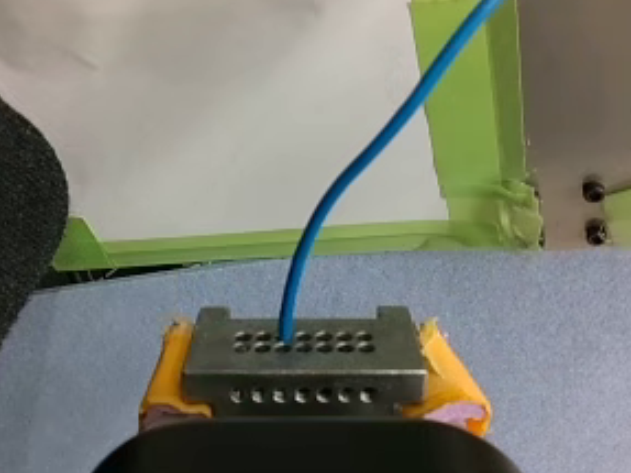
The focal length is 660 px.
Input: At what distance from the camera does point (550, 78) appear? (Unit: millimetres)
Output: Approximately 303 millimetres.
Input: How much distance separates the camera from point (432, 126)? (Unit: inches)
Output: Roughly 13.2 inches.
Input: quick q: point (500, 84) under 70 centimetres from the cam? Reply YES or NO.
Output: YES
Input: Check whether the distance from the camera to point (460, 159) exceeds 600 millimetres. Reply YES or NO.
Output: NO
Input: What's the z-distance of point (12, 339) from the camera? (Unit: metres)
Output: Roughly 0.500 metres.
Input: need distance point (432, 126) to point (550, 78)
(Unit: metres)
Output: Approximately 0.058 metres.
